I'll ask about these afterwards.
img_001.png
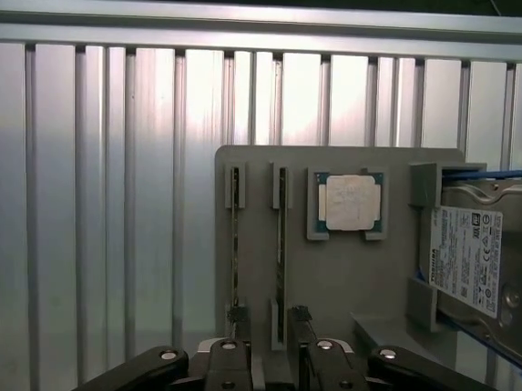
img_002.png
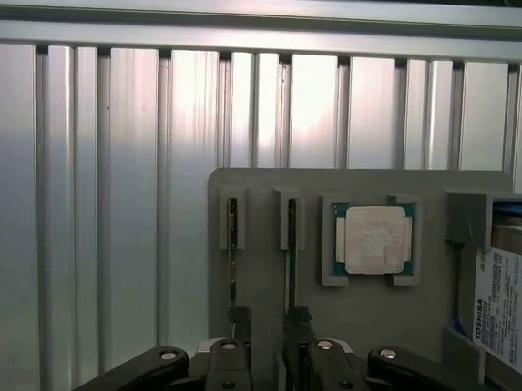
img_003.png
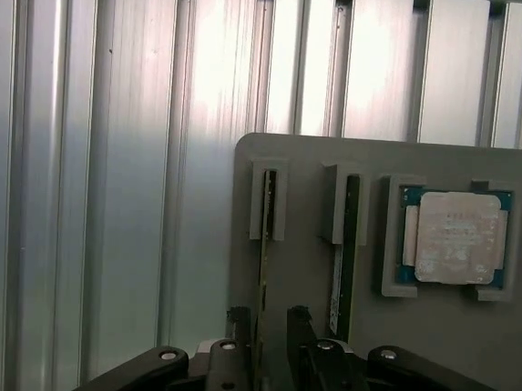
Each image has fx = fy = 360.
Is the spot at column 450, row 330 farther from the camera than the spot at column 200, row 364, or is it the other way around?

The spot at column 450, row 330, I'd say.

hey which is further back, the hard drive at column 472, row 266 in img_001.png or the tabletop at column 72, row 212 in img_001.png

The tabletop is more distant.

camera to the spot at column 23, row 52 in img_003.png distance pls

Looks like 18.1 centimetres.

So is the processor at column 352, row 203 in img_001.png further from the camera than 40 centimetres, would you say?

No

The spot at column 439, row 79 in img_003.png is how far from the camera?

Looks like 18.8 centimetres.

